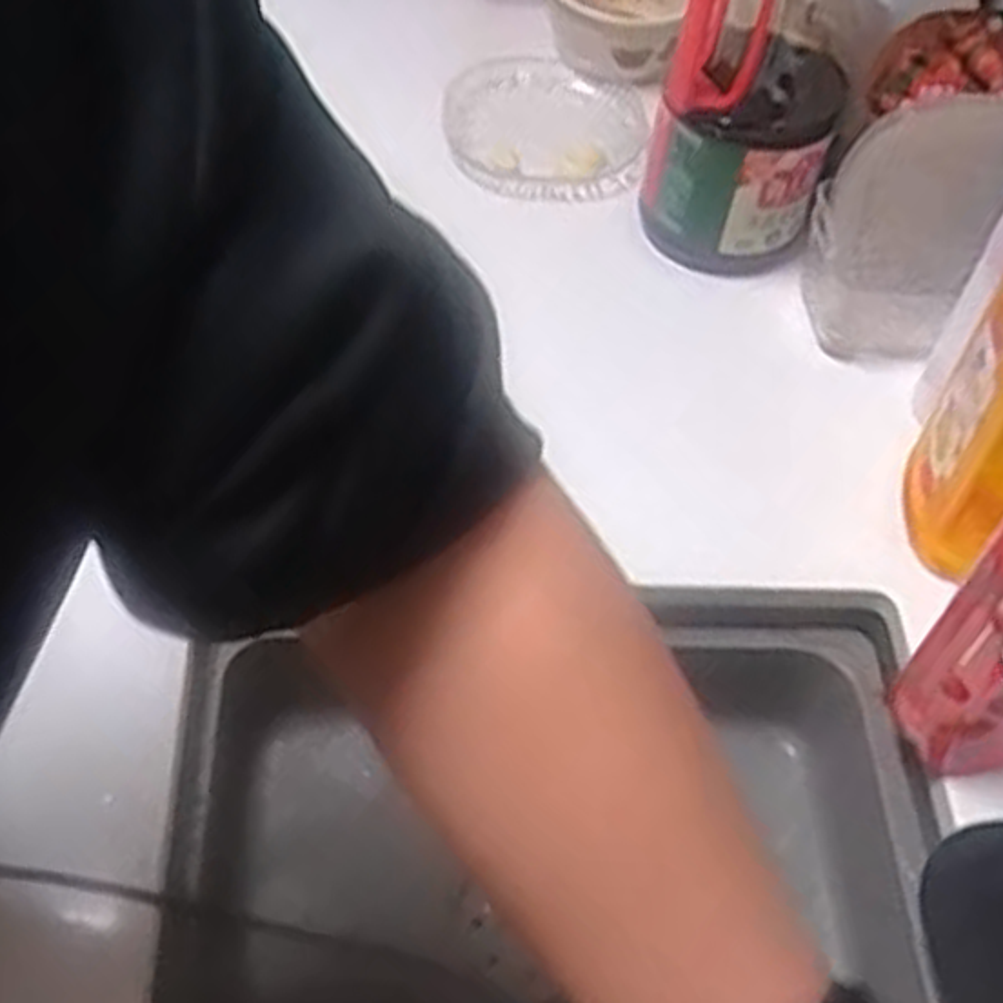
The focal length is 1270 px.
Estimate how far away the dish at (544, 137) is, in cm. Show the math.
Edges: (440, 126), (649, 126)
True span ≈ 14.4 cm
Apparent span = 649 - 440 = 209 px
Depth = focal length * true span / apparent span = 1270 * 14.4 / 209 = 87.5 cm
